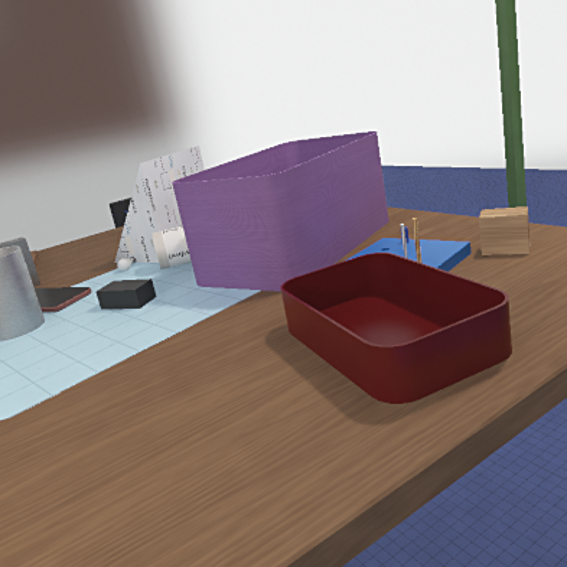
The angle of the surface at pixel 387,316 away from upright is 90°.
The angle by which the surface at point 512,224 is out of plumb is 0°.
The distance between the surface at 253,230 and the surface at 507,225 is 305 mm.
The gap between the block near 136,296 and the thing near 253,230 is 57 mm.
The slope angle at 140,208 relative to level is 90°.
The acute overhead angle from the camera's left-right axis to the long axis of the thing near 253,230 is 58°.
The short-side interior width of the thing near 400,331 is 130 mm.
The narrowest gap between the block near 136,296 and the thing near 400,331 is 239 mm.
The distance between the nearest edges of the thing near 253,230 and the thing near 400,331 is 86 mm.
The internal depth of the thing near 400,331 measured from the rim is 46 mm.
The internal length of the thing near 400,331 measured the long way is 201 mm.
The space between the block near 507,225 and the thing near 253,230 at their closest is 183 mm.
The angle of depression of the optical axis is 20°.
